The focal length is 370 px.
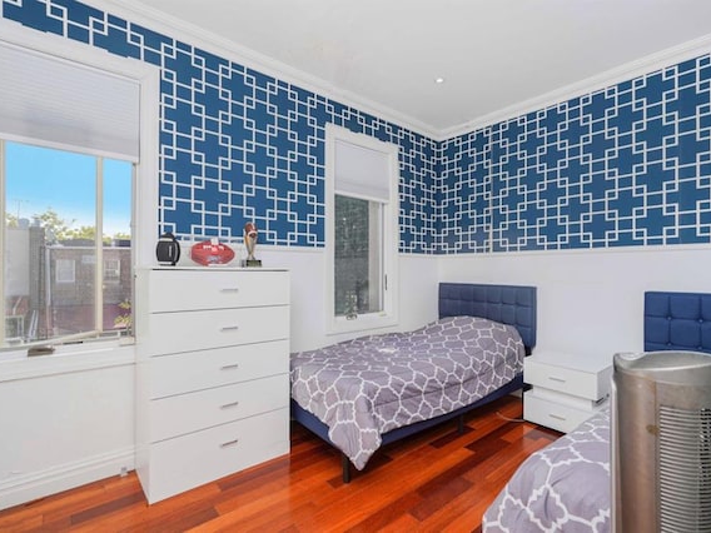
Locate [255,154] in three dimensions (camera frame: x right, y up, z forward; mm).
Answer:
(-760, 858, 2821)

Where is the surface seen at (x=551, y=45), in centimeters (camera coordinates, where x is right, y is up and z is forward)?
(139, 156, 256)

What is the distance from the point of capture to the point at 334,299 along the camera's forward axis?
11.1 ft

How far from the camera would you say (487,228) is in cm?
374

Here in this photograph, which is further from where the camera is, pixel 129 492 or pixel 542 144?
pixel 542 144

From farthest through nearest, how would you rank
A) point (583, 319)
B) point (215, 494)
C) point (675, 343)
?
1. point (583, 319)
2. point (675, 343)
3. point (215, 494)

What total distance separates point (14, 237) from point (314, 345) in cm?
206

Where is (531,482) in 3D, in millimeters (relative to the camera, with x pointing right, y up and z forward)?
(630, -772, 1297)

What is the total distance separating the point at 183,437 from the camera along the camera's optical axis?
2.05m

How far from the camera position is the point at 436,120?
390cm

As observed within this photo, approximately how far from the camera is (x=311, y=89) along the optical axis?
3.13m

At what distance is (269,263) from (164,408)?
1.24 m

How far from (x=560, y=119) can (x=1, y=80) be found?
12.7 feet

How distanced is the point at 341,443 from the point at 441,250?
2.67 metres

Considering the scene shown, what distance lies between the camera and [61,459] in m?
2.07

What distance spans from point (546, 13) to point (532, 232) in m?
1.75

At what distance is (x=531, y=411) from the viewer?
2858 mm

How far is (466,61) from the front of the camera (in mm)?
2787

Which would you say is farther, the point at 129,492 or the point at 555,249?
the point at 555,249

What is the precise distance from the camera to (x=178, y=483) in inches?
79.2

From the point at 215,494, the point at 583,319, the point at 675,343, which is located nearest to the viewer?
the point at 215,494

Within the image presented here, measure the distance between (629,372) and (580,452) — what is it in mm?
1066

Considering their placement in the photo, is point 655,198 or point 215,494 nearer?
point 215,494
